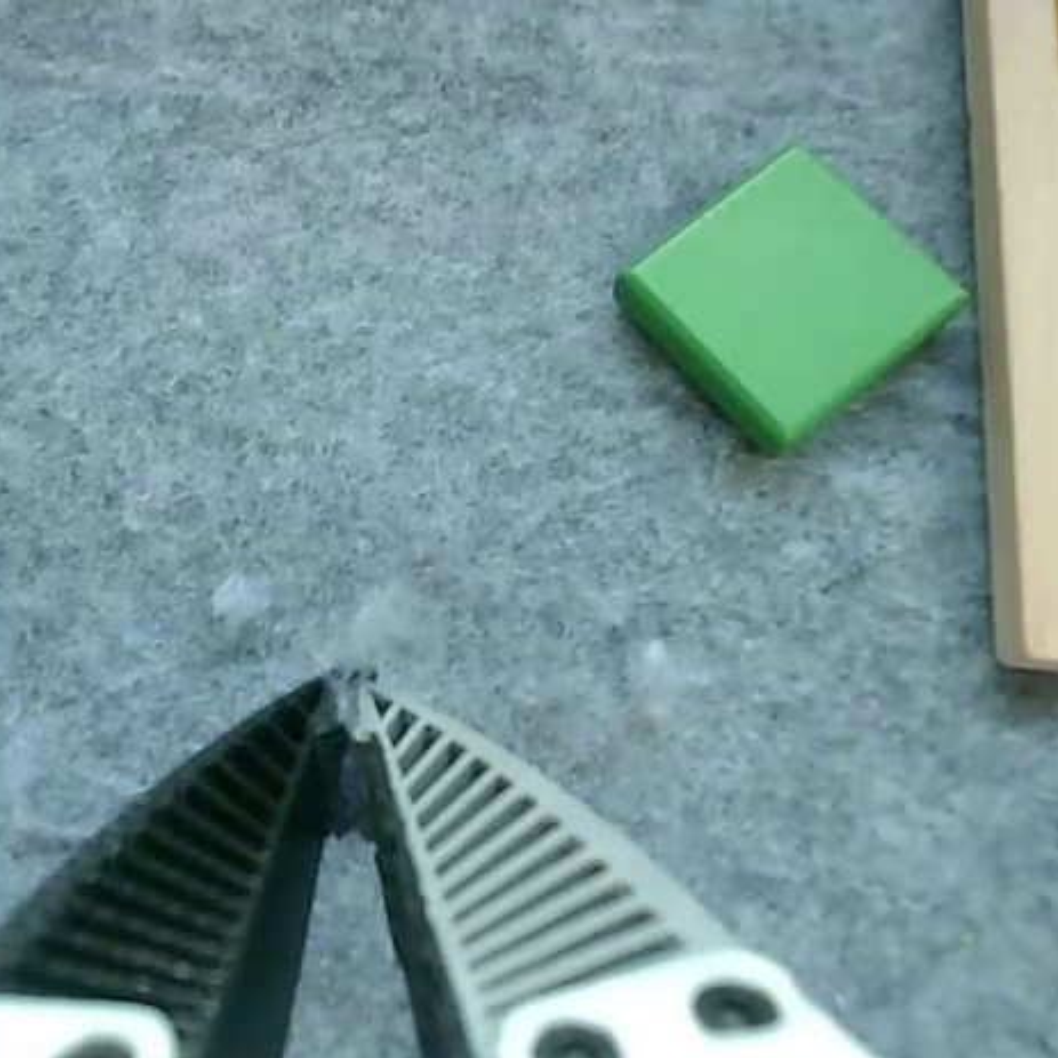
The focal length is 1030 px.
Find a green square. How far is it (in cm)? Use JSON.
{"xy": [789, 293], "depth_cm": 14.7}
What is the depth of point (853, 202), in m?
0.15
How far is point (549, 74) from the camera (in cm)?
16.9
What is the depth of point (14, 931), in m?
0.09
